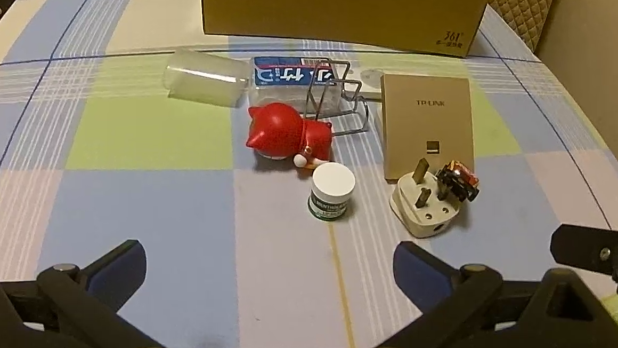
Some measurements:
[request] Is the red cat figurine less broad than 2.6 cm?
[reply] no
[request] Image question: is the blue label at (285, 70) up or down from the red cat figurine?
[reply] up
